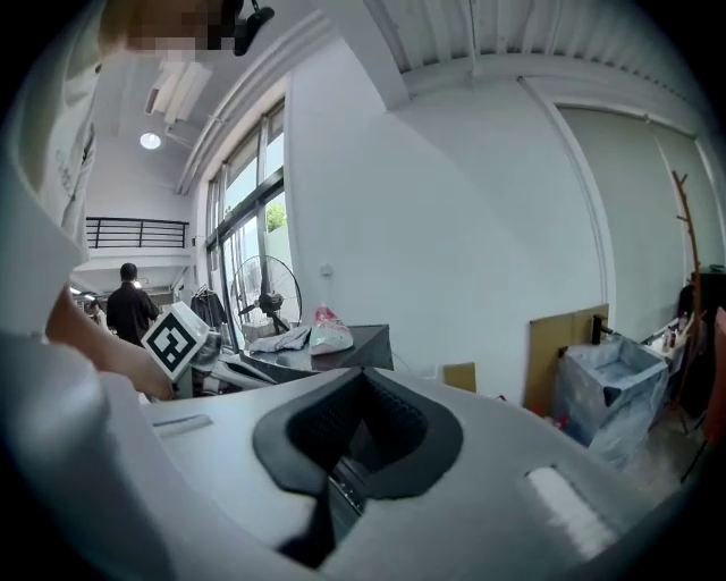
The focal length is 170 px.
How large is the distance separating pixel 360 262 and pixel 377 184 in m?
0.56

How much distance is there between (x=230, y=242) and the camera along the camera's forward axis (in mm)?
2607

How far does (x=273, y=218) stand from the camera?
6.709 ft

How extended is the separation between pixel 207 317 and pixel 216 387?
366.9cm

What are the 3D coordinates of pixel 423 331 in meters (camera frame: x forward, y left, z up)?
(1.029, -0.379, -0.283)

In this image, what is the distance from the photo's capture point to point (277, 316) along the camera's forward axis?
125.9 cm

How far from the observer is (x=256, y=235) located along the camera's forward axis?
2204 millimetres

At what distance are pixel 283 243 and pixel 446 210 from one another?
183.0cm

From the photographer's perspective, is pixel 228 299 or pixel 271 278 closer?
pixel 271 278

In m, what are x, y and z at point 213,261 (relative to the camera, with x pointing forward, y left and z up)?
(3.140, 3.362, 0.569)

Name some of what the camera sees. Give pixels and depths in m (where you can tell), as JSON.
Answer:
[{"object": "fan", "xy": [263, 296], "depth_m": 1.252}, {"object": "bluish bin", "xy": [617, 380]}]

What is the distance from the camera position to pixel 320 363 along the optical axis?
489 millimetres

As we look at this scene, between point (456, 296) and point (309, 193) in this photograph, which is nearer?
point (456, 296)

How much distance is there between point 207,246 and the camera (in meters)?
3.17

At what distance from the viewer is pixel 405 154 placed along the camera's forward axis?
0.96m

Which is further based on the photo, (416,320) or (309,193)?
(309,193)

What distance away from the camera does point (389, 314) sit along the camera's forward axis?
3.695 feet

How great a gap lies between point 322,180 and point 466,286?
132.5 cm
